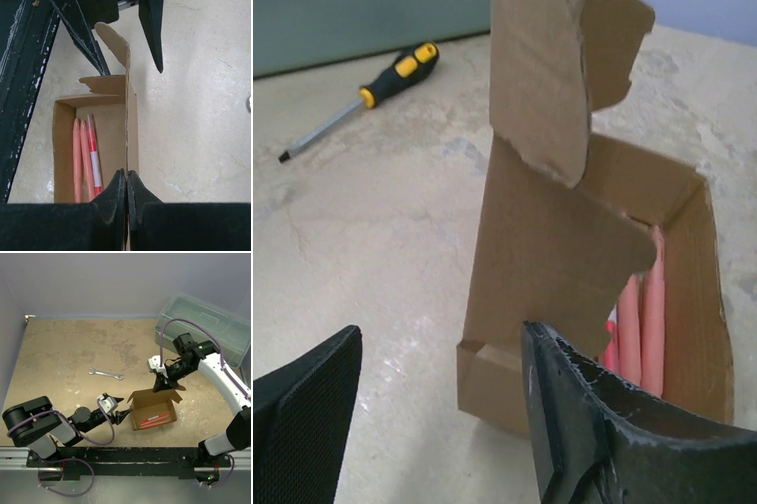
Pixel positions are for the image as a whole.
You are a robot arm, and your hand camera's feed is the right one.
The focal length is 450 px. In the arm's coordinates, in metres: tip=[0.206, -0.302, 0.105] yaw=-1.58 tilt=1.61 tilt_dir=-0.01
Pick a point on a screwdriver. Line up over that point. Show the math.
Screwdriver: at (365, 97)
Where the gripper would land: (457, 443)
Gap right in the picture ≈ -0.087 m
Gap up in the picture ≈ 0.296 m
Picture right, in the arm's axes = (cos(yaw), sin(yaw)) = (cos(-1.58), sin(-1.58)) = (-0.009, -1.000)
Picture up, in the arm's axes = (-sin(yaw), cos(yaw)) = (1.000, -0.009)
Move = gap right · picture right + gap up · picture up = -0.087 · (-0.009, -1.000) + 0.296 · (1.000, -0.009) = (0.297, 0.084) m
New position = tip + move = (0.206, -0.302) + (0.297, 0.084) = (0.503, -0.218) m
Length of the move = √(0.297² + 0.084²) = 0.309 m
Lined up to begin with (within 0.02 m)? 0.309 ≥ 0.02, so no
